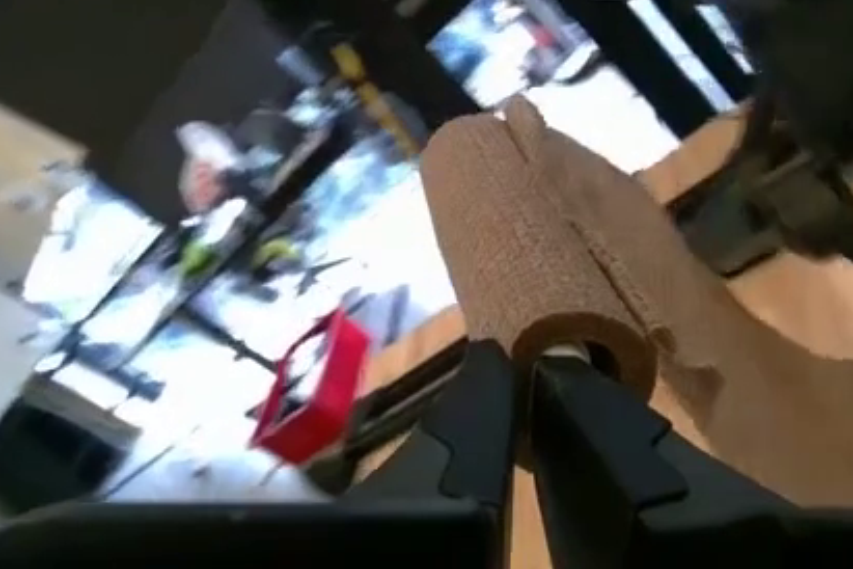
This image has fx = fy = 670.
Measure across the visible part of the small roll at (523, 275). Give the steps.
Real span ≈ 2.5 cm
Edges: (466, 314), (578, 239)
Span in the image = √((578 - 466)² + (314 - 239)²) = 135 px
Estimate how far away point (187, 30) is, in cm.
329.7
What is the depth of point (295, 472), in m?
2.77
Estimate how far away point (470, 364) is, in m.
0.10
